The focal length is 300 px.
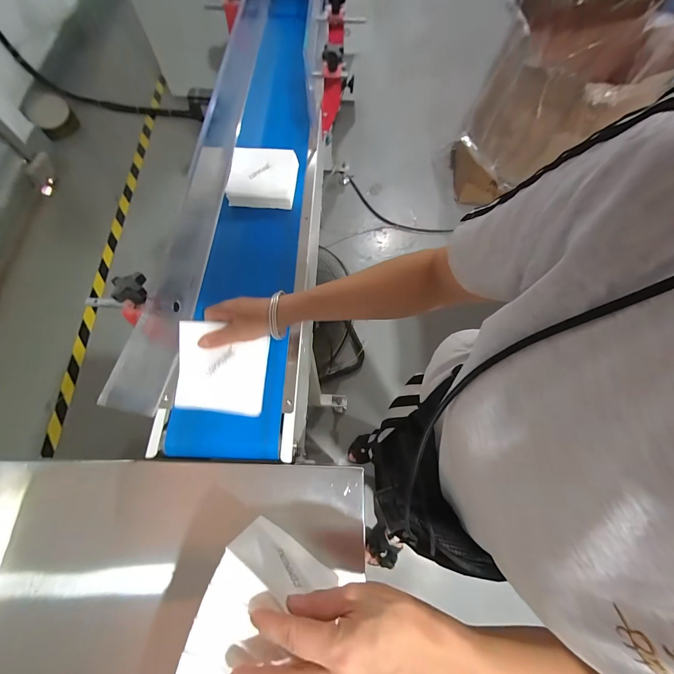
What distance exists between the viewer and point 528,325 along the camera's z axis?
0.625ft

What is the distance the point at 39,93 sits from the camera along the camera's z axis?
65.67 inches

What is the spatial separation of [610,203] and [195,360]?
0.440m

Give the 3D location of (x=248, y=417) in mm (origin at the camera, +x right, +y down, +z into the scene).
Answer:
(-124, 113, 428)

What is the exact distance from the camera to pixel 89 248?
156.9 cm

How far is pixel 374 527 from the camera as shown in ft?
3.809

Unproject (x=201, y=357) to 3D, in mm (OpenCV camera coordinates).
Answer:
(-189, 28, 423)

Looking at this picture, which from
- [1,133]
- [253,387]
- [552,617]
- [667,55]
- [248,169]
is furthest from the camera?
[1,133]

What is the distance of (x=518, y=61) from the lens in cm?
123.3

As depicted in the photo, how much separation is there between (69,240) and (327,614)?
1.969 meters

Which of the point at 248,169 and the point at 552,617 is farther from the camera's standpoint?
the point at 248,169

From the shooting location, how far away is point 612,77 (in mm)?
1369

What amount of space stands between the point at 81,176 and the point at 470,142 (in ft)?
7.231

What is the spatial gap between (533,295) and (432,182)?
78.63 inches

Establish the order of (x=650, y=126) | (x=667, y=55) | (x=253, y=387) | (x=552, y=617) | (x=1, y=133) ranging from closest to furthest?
(x=650, y=126) < (x=552, y=617) < (x=253, y=387) < (x=667, y=55) < (x=1, y=133)

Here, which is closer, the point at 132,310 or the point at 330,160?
the point at 132,310

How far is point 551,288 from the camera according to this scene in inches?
6.92

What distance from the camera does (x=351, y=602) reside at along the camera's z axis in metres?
0.245

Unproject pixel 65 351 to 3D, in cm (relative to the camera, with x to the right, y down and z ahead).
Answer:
(-127.0, 6.7, 142.3)

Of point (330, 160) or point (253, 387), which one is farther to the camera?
point (330, 160)

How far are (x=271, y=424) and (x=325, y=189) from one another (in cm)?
155.4

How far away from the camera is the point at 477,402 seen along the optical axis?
229 millimetres

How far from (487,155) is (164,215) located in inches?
65.72
